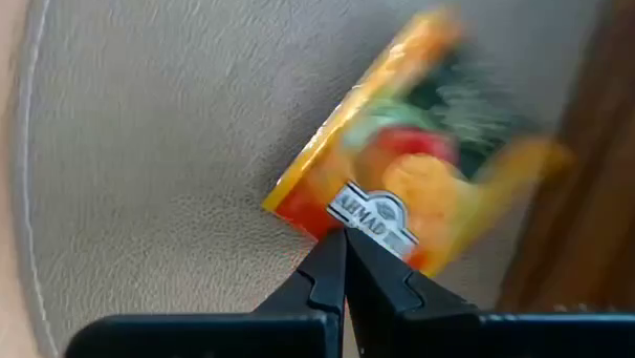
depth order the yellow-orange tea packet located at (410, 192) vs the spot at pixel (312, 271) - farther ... The yellow-orange tea packet located at (410, 192).
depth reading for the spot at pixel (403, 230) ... 10.5 centimetres.
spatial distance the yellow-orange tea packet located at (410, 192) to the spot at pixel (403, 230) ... 1.2 centimetres.
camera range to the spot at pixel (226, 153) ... 9.8 centimetres.
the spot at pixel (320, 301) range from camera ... 6.1 centimetres.
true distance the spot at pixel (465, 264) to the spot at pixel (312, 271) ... 7.7 centimetres.
